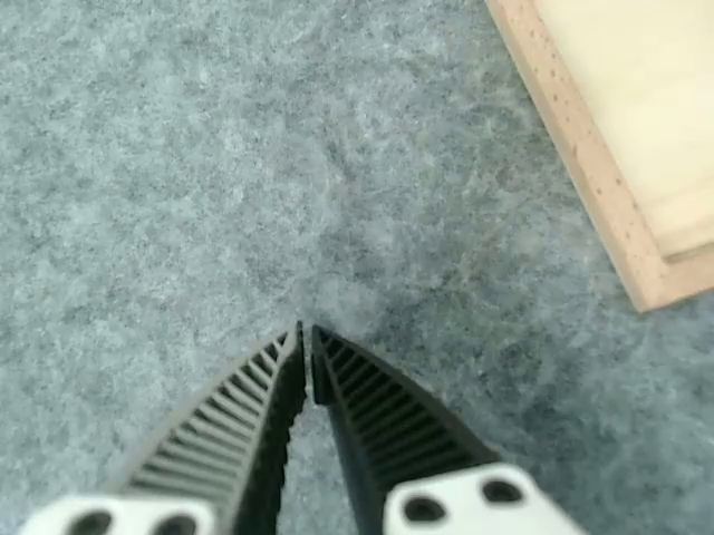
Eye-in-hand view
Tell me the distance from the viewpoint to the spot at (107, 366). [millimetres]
141
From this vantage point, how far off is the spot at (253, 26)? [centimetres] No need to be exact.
16
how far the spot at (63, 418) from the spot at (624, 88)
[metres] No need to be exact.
0.18
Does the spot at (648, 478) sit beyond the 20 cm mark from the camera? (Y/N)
N
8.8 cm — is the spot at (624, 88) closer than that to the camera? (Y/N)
N
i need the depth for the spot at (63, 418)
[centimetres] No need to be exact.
14
